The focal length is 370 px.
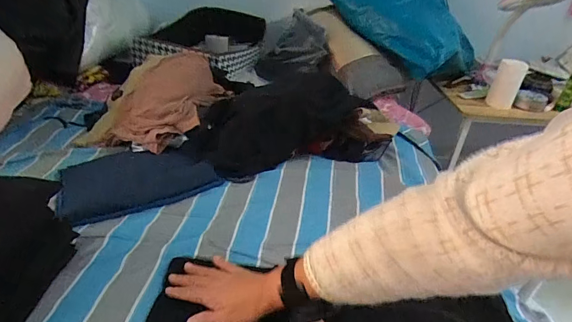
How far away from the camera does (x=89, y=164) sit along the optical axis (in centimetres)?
74.4

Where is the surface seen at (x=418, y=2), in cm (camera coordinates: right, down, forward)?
(41.5, -49.8, 115.0)

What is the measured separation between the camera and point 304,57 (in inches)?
45.44

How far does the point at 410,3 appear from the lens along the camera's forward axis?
1.140 m

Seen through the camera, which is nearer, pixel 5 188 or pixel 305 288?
pixel 305 288

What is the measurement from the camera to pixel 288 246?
626 millimetres

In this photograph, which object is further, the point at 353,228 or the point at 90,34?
the point at 90,34

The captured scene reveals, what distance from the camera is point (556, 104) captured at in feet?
3.890

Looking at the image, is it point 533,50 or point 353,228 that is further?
point 533,50

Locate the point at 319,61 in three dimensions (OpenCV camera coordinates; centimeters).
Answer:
(10.6, -31.9, 117.8)

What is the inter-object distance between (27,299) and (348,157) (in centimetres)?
64.5

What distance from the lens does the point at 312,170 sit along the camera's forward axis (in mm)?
805

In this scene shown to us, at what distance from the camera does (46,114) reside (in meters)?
0.908

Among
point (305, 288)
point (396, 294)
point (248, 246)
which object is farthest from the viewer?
point (248, 246)

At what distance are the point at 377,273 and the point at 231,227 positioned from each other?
0.333m

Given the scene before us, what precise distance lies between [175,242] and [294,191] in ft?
0.823

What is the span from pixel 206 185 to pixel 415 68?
756mm

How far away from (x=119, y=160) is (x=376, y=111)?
57.1 cm

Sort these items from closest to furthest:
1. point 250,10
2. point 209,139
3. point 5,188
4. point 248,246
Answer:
point 5,188 → point 248,246 → point 209,139 → point 250,10

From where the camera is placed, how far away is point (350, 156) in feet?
2.801

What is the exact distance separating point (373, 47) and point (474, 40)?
1.731 feet

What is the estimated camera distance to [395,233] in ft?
1.224

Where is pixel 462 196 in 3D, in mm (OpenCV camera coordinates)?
(155, 31, 321)
